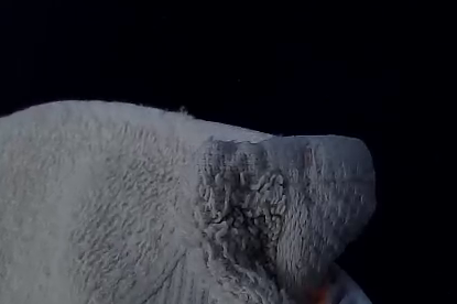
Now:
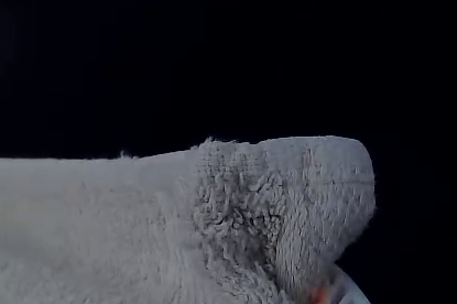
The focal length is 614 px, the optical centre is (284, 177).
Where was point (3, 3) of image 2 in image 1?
out of view
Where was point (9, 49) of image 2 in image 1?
out of view
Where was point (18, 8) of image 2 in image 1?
out of view
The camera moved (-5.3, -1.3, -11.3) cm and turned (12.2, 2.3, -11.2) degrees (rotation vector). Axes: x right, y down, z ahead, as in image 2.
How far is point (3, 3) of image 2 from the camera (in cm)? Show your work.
Match in image 1: out of view, so can't triangulate
Estimated depth ≈ 63.0 cm
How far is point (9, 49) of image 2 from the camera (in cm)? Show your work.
Match in image 1: out of view, so can't triangulate
Estimated depth ≈ 53.9 cm
